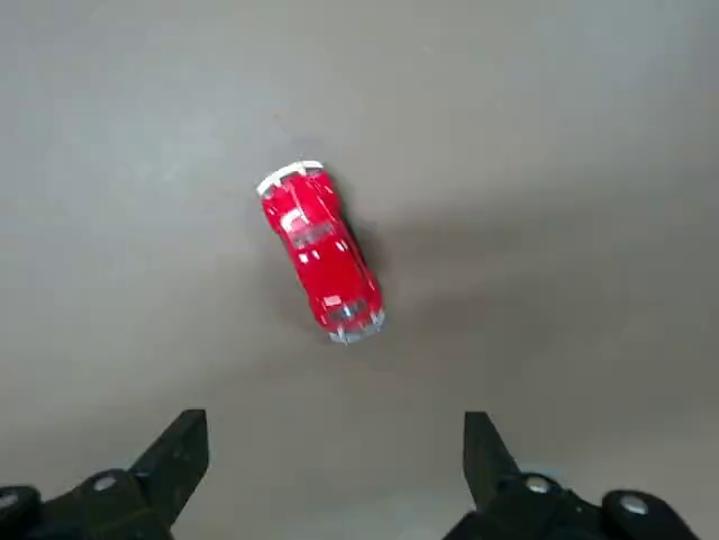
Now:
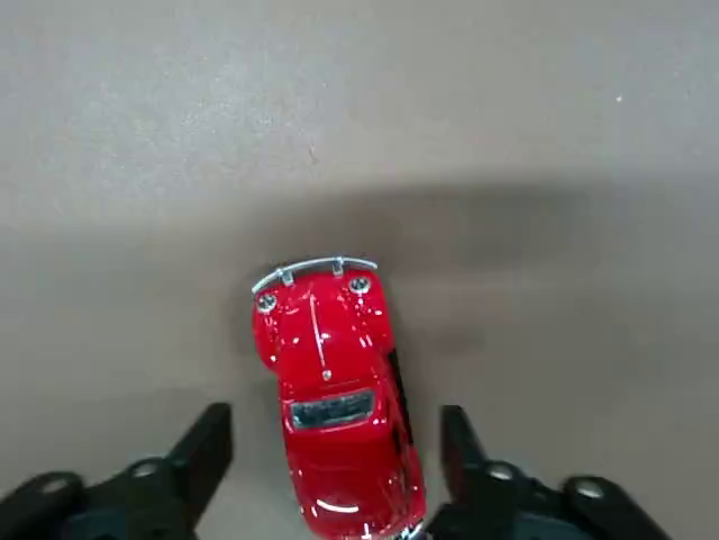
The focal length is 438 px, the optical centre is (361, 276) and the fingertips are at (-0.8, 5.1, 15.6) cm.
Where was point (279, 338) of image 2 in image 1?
[275, 214]
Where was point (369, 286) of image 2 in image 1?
[320, 175]
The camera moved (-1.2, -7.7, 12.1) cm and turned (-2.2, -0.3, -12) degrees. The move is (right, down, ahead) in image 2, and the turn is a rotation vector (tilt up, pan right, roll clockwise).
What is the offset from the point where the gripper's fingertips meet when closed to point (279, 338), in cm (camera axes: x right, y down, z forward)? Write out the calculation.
Same point in image 1: (275, 214)
Lens distortion: small
Without the rotation = (275, 214) rotated by (2.2, 0.3, 12) degrees = (293, 180)
Parallax in y = 180 - 338 = -158 px
Pixels from centre = 180 - 276 = -96 px
Depth = (focal length * move down - pixels from centre * move ahead) / parallax = (438 * (-7.7) - (-96) * 12.1) / (-158) = (-3372.6 - (-1161.6)) / (-158) = -2211 / (-158) = 14.0 cm
Right of the camera = (x - centre x) * depth / focal length = (279 - 361) * 14.0 / 438 = -2.6 cm
Down from the camera = (y - centre y) * depth / focal length = (338 - 276) * 14.0 / 438 = 2.0 cm
From the fingertips = (right, down, depth) - fingertips = (-2.6, 2.0, 14.0) - (-0.8, 5.1, 15.6) = (-1.8, -3.1, -1.6) cm
Between the fingers? no
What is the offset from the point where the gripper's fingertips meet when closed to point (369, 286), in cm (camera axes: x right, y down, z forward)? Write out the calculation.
Same point in image 1: (320, 175)
Lens distortion: small
Without the rotation = (320, 175) rotated by (2.2, 0.3, 12) degrees = (346, 151)
Parallax in y = 151 - 286 = -135 px
Pixels from centre = 151 - 276 = -125 px
Depth = (focal length * move down - pixels from centre * move ahead) / parallax = (438 * (-7.7) - (-125) * 12.1) / (-135) = (-3372.6 - (-1512.5)) / (-135) = -1860.1 / (-135) = 13.8 cm
Right of the camera = (x - centre x) * depth / focal length = (369 - 361) * 13.8 / 438 = 0.3 cm
Down from the camera = (y - centre y) * depth / focal length = (286 - 276) * 13.8 / 438 = 0.3 cm
From the fingertips = (right, down, depth) - fingertips = (0.3, 0.3, 13.8) - (-0.8, 5.1, 15.6) = (1.1, -4.8, -1.8) cm
Between the fingers? no
